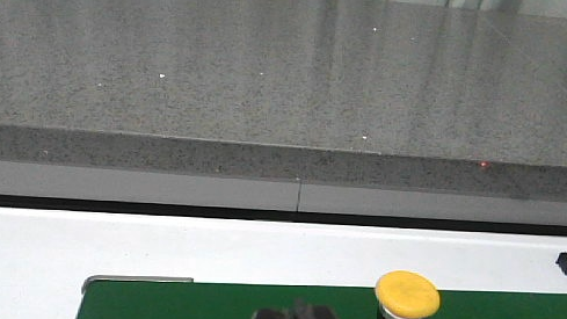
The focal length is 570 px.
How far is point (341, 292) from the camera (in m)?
0.437
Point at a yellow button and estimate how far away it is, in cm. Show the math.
Location: (406, 292)
Endpoints: (376, 294), (438, 294)
Span in pixels = 438 - 376 = 62 px
Real span ~ 3.5 cm
Depth = focal length * real span / span in pixels = 570 * 3.5 / 62 = 32.2 cm
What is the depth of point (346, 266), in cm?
57.4
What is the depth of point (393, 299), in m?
0.310
